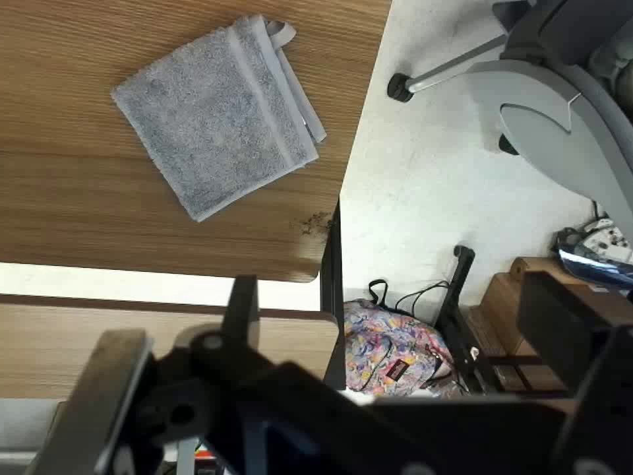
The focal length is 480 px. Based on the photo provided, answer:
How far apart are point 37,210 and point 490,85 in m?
0.694

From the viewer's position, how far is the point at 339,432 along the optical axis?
0.259ft

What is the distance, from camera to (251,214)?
0.602m

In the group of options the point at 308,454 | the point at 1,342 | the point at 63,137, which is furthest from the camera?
the point at 1,342

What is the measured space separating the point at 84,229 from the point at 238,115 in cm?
24.2

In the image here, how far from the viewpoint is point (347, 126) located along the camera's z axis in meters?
0.550

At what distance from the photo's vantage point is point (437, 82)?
1133mm

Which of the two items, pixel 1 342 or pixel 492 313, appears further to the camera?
pixel 492 313

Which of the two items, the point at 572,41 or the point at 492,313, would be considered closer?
the point at 572,41

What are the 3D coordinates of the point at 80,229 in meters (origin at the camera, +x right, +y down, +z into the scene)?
(-0.286, -0.009, 0.584)

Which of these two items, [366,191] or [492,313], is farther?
[492,313]

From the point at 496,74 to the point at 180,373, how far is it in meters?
0.773

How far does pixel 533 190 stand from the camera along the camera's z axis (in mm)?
1439

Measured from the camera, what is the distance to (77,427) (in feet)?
0.276

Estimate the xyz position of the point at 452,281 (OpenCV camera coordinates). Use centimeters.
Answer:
(44.0, 14.3, 157.6)

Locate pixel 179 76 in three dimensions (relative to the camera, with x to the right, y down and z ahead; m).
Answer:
(-0.139, -0.163, 0.488)

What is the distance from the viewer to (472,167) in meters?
1.367

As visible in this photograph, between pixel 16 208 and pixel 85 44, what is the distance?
21.6 cm

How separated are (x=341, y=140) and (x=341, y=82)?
66 millimetres

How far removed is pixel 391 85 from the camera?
1.183 metres

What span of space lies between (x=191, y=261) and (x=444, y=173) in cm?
92.9

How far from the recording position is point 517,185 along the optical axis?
142.2cm

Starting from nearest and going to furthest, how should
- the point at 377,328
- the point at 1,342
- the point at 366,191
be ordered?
the point at 1,342, the point at 366,191, the point at 377,328
